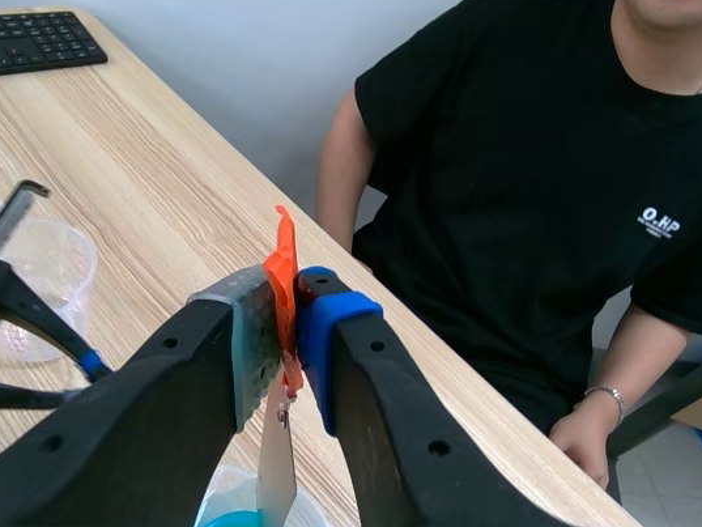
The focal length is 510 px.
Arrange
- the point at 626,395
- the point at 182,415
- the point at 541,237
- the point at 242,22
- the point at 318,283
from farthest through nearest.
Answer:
the point at 242,22, the point at 626,395, the point at 541,237, the point at 318,283, the point at 182,415

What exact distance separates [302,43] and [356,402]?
86.3 centimetres

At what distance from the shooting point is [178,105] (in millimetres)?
694

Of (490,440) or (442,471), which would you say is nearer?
(442,471)

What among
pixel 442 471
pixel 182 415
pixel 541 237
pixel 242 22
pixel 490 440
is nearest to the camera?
pixel 442 471

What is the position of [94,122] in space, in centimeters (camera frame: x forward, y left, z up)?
(62.0, 31.4, 17.3)

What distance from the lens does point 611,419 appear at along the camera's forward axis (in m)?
0.693

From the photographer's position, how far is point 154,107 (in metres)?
0.674

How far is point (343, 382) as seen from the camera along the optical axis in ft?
0.315

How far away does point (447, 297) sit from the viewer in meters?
0.714

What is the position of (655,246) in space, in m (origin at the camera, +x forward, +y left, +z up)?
(0.645, -0.381, 0.021)

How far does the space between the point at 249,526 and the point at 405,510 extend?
0.334 m

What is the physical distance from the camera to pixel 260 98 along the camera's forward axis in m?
0.918

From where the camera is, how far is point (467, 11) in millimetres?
653

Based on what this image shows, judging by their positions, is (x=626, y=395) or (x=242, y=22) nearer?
(x=626, y=395)

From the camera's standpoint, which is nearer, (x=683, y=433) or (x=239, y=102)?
(x=239, y=102)

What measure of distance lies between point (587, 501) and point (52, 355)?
1.616ft

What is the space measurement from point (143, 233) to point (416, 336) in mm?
307

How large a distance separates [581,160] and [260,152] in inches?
23.53

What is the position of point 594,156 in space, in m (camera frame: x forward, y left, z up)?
(0.613, -0.288, 0.127)

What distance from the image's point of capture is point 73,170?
55.7 centimetres

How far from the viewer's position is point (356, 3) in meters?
0.813

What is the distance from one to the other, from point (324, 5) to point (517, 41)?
1.104 feet
